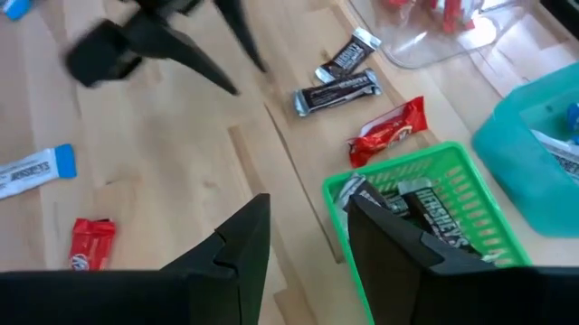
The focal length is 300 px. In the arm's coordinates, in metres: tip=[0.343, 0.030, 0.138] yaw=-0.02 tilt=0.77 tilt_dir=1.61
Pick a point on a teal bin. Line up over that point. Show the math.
Teal bin: pixel (541, 190)
Spot straight below the gripper: (310, 253)
Error right in the picture ≈ 0.180 m
Error up in the picture ≈ 0.045 m
Picture right, in the arm's axes = (cos(yaw), sin(yaw)) = (cos(-0.02), sin(-0.02)) = (1.000, -0.020)
Picture up, in the arm's axes = (-sin(yaw), cos(yaw)) = (0.020, 1.000)
Move = error right × picture right + error up × picture up = 0.180 × (1.000, -0.020) + 0.045 × (0.020, 1.000) = (0.181, 0.041) m
Target = tip + move = (0.343, 0.030) + (0.181, 0.041) = (0.524, 0.071) m
Distance to move = √(0.181² + 0.041²) = 0.186 m
Lined up before the move (within 0.02 m)? 0.186 ≥ 0.02, so no
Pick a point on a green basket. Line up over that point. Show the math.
Green basket: pixel (441, 162)
Spot straight below the gripper: (310, 253)
Error right in the picture ≈ 0.104 m
Error up in the picture ≈ 0.065 m
Picture right, in the arm's axes = (cos(yaw), sin(yaw)) = (cos(-0.02), sin(-0.02)) = (1.000, -0.020)
Picture up, in the arm's axes = (-sin(yaw), cos(yaw)) = (0.020, 1.000)
Move = error right × picture right + error up × picture up = 0.104 × (1.000, -0.020) + 0.065 × (0.020, 1.000) = (0.105, 0.063) m
Target = tip + move = (0.343, 0.030) + (0.105, 0.063) = (0.448, 0.093) m
Distance to move = √(0.105² + 0.063²) = 0.122 m
Lined up before the move (within 0.02 m)? 0.122 ≥ 0.02, so no
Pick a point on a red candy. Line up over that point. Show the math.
Red candy: pixel (396, 125)
Spot straight below the gripper: (310, 253)
Error right in the picture ≈ 0.080 m
Error up in the picture ≈ 0.111 m
Picture right, in the arm's axes = (cos(yaw), sin(yaw)) = (cos(-0.02), sin(-0.02)) = (1.000, -0.020)
Picture up, in the arm's axes = (-sin(yaw), cos(yaw)) = (0.020, 1.000)
Move = error right × picture right + error up × picture up = 0.080 × (1.000, -0.020) + 0.111 × (0.020, 1.000) = (0.082, 0.109) m
Target = tip + move = (0.343, 0.030) + (0.082, 0.109) = (0.425, 0.139) m
Distance to move = √(0.082² + 0.109²) = 0.136 m
Lined up before the move (within 0.02 m)? 0.136 ≥ 0.02, so no
